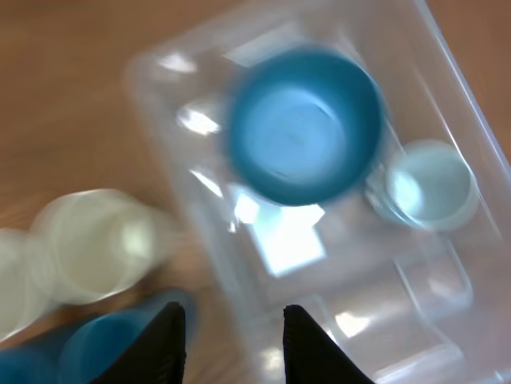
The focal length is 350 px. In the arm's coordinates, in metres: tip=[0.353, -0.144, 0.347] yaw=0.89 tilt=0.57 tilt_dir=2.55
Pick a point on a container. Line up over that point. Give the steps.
Container: at (444, 306)
Spot straight below the gripper: (250, 250)
Offset right in the image ≈ 0.235 m
Offset up in the image ≈ -0.064 m
Image right, in the arm's axes = (cos(yaw), sin(yaw)) = (cos(0.89), sin(0.89)) = (0.629, 0.777)
Image up, in the arm's axes = (-sin(yaw), cos(yaw)) = (-0.777, 0.629)
Move = offset right × image right + offset up × image up = 0.235 × (0.629, 0.777) + (-0.064) × (-0.777, 0.629) = (0.198, 0.142) m
Goal = tip + move = (0.353, -0.144) + (0.198, 0.142) = (0.551, -0.002) m
Length of the move = √(0.198² + 0.142²) = 0.244 m
Lined up to begin with (within 0.02 m)? 0.244 ≥ 0.02, so no
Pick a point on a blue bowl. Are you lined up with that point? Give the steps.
Blue bowl: at (305, 112)
Spot straight below the gripper: (250, 250)
Offset right in the image ≈ 0.065 m
Offset up in the image ≈ 0.166 m
Image right, in the arm's axes = (cos(yaw), sin(yaw)) = (cos(0.89), sin(0.89)) = (0.629, 0.777)
Image up, in the arm's axes = (-sin(yaw), cos(yaw)) = (-0.777, 0.629)
Move = offset right × image right + offset up × image up = 0.065 × (0.629, 0.777) + 0.166 × (-0.777, 0.629) = (-0.088, 0.155) m
Goal = tip + move = (0.353, -0.144) + (-0.088, 0.155) = (0.265, 0.011) m
Length of the move = √((-0.088)² + 0.155²) = 0.178 m
Lined up (within 0.02 m)? 0.178 ≥ 0.02, so no
